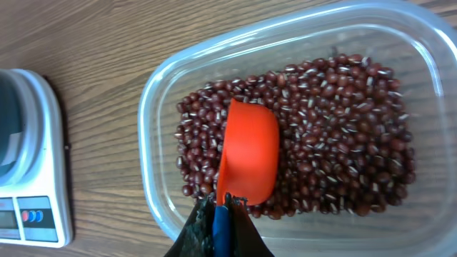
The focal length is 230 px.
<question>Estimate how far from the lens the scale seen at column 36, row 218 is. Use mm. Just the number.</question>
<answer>273</answer>
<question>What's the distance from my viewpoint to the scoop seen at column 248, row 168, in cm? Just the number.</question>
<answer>12.3</answer>
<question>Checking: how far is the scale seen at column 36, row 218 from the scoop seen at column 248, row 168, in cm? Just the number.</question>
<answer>29.4</answer>
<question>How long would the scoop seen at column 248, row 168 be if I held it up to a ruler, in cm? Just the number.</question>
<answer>5.4</answer>
